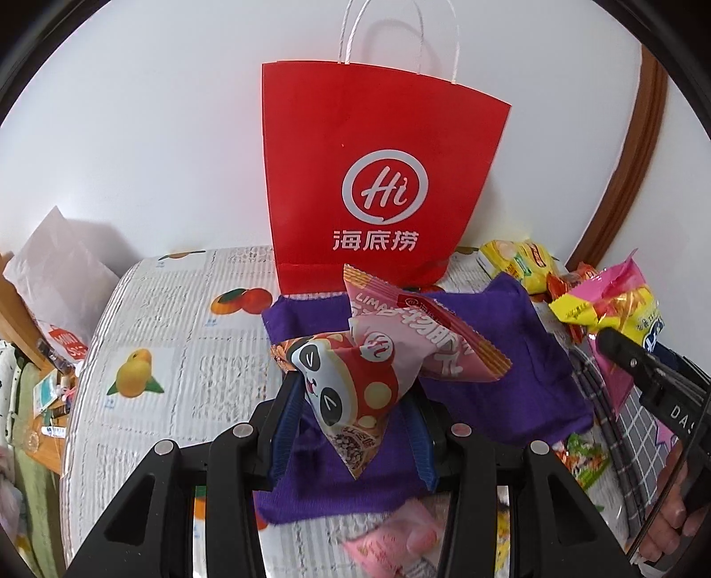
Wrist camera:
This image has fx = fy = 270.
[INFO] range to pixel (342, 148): 204 mm
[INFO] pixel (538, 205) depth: 409 mm
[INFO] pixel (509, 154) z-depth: 329 mm
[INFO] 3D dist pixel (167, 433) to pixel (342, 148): 313 mm
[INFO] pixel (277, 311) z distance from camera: 280 mm
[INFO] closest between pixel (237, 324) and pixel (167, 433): pixel (167, 433)
